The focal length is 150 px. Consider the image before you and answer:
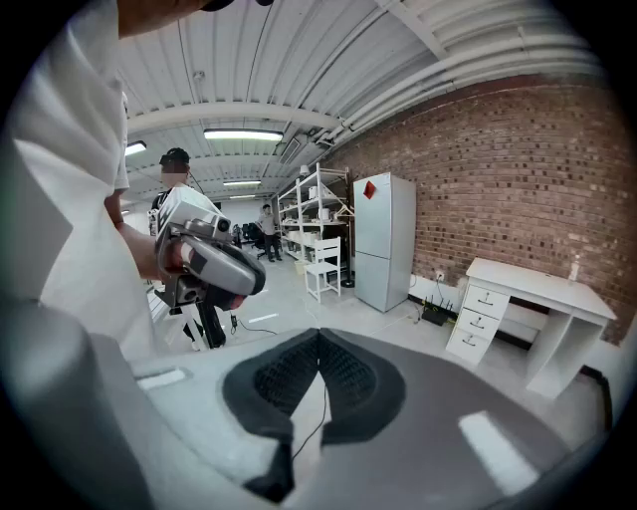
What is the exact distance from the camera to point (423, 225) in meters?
1.587

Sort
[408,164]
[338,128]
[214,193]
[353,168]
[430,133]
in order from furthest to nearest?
[214,193], [353,168], [338,128], [408,164], [430,133]

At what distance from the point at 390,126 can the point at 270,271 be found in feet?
11.782

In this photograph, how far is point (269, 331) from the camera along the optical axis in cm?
153.3

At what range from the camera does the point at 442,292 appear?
1438 millimetres

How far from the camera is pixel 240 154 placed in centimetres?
349.4

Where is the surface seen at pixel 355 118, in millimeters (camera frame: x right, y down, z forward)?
(531, -1949, 1681)

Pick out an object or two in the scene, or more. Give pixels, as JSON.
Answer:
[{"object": "desk", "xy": [537, 290]}]

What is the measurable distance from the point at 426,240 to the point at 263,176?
5980mm

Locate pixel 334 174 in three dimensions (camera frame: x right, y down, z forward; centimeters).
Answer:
(29.0, -141.7, 248.1)

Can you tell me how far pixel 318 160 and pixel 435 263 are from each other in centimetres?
341.0

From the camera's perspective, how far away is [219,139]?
254.2cm

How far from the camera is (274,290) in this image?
8.226 ft

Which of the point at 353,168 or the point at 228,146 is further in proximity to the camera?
the point at 228,146

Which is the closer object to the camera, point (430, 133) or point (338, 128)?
point (430, 133)

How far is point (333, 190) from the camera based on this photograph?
3162 mm

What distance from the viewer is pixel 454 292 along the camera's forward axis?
131.3 cm

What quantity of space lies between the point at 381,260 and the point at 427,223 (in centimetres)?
74.3
